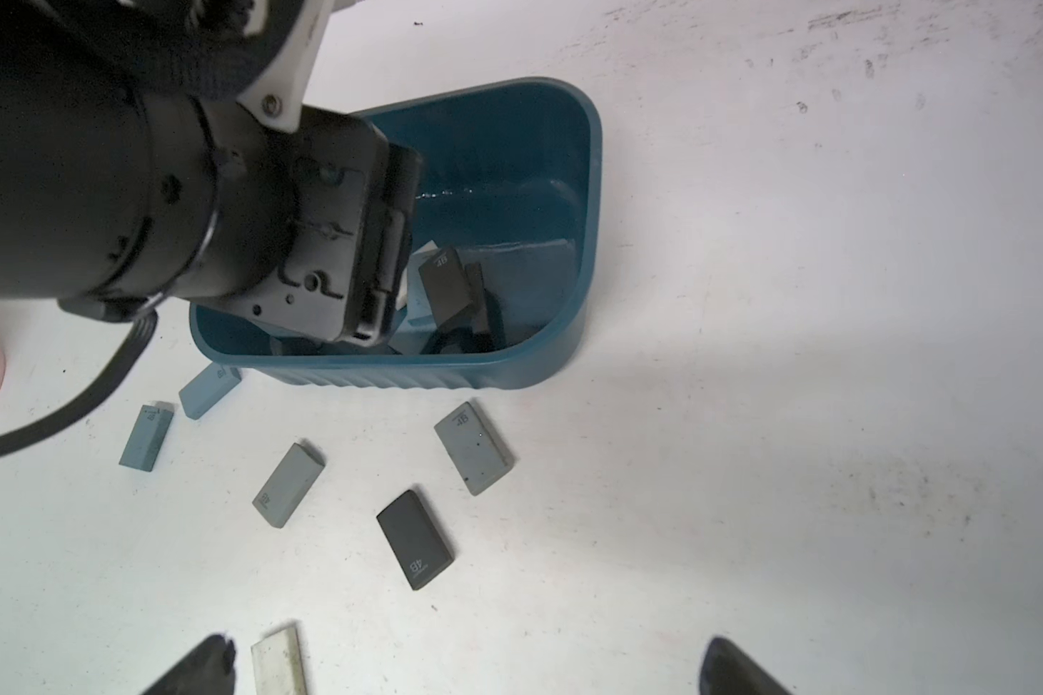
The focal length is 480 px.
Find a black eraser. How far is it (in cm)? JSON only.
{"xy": [407, 526], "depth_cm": 26.6}
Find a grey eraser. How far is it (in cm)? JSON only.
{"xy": [293, 478], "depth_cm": 30.3}
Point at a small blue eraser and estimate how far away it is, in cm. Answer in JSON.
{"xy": [150, 427], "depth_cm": 35.8}
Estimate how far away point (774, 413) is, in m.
0.233
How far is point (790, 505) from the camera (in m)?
0.218
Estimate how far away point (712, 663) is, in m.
0.091
